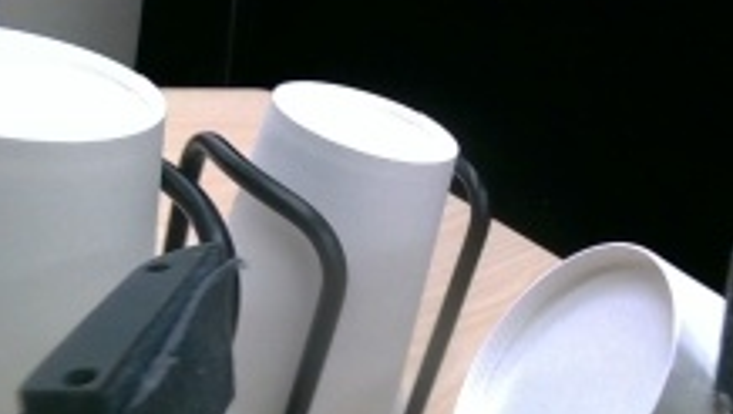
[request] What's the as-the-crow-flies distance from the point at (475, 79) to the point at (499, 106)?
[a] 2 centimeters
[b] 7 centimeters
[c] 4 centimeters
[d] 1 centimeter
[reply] [b] 7 centimeters
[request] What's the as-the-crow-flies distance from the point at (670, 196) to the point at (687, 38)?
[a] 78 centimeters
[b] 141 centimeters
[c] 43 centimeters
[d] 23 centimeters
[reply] [d] 23 centimeters
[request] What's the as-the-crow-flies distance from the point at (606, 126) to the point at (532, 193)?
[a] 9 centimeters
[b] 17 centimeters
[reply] [b] 17 centimeters
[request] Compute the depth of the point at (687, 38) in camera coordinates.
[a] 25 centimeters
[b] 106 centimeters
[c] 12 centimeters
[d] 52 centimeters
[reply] [b] 106 centimeters
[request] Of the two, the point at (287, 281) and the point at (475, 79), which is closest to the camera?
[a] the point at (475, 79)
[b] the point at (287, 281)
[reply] [b] the point at (287, 281)
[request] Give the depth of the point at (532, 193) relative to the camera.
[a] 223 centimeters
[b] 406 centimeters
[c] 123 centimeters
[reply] [c] 123 centimeters
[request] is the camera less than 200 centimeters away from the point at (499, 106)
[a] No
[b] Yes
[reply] [b] Yes
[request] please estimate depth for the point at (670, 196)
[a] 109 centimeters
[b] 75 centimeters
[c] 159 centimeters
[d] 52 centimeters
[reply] [a] 109 centimeters
